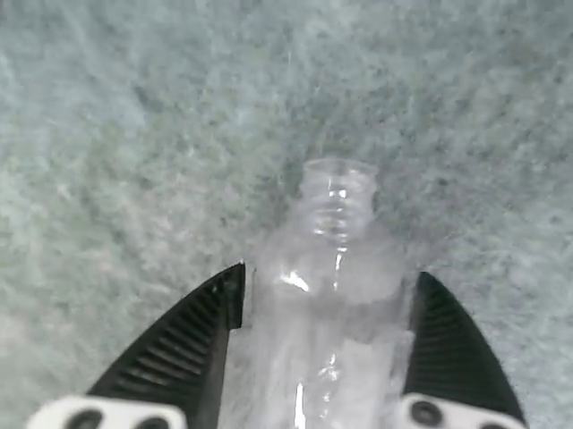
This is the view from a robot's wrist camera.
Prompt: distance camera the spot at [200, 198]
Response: 12.8 cm

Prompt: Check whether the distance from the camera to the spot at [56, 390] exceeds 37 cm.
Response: No

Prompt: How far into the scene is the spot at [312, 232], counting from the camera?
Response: 12.4 cm

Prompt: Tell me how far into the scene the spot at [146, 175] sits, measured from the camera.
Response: 12.5 cm

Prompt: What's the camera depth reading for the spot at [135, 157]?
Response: 12.3 cm

